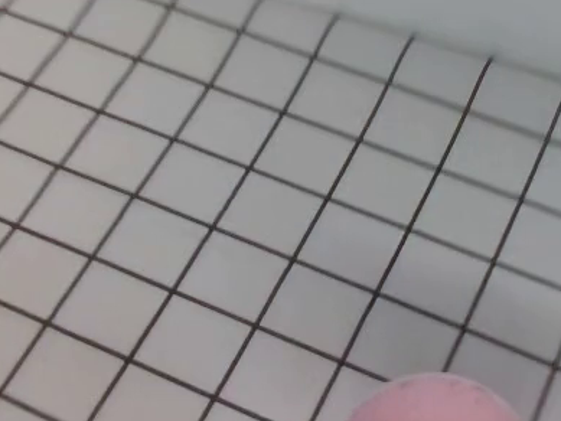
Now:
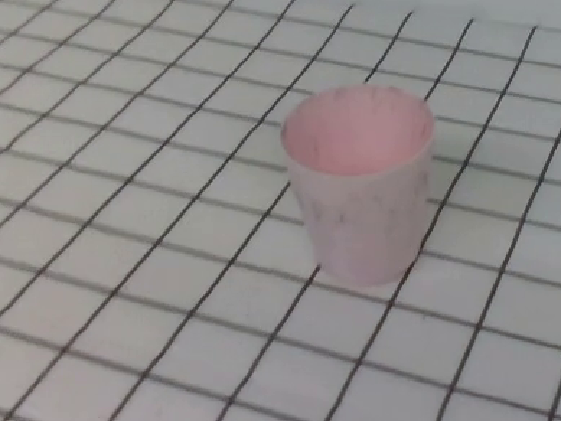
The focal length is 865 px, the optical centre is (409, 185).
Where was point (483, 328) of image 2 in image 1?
out of view
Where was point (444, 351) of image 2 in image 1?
out of view
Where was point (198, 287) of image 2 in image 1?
out of view
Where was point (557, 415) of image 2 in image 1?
out of view
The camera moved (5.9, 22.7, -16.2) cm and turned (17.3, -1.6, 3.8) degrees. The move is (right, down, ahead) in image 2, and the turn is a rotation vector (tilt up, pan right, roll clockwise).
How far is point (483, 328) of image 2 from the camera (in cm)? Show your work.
In image 1: out of view, so can't triangulate
Depth ~ 45.5 cm
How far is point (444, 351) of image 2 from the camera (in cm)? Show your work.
In image 1: out of view, so can't triangulate
Depth ~ 44.5 cm
